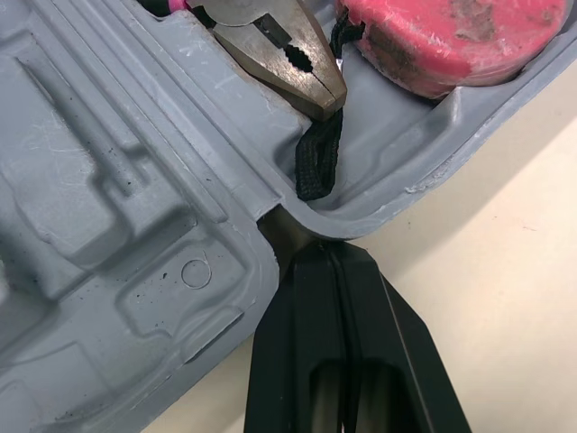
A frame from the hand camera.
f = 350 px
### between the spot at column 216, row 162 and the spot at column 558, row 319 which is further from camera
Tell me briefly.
The farther one is the spot at column 558, row 319.

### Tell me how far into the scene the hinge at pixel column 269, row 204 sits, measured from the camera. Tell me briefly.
3.3 in, roughly.

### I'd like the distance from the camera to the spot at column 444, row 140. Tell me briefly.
That's 3.6 in.

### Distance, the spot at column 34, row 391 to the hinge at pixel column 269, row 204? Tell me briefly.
2.9 in

